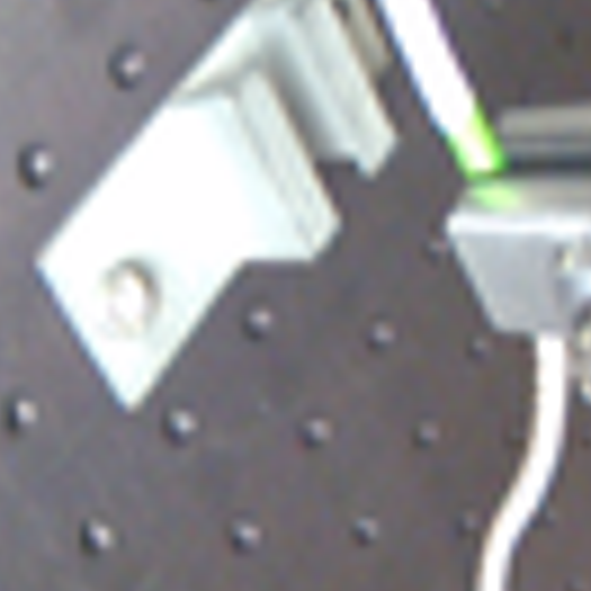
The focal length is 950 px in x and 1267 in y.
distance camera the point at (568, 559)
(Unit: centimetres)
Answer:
26.9cm
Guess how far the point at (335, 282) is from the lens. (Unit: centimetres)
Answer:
21.3cm
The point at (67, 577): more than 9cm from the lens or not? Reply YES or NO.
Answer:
YES
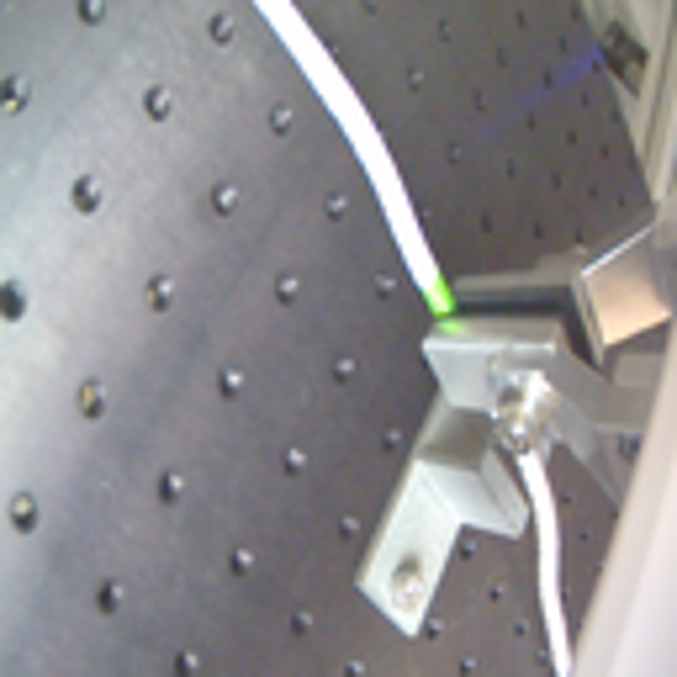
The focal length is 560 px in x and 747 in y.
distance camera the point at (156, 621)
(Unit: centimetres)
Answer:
12.3cm
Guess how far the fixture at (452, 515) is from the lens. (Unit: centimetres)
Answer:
17.8cm
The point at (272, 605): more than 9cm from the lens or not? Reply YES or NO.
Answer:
YES
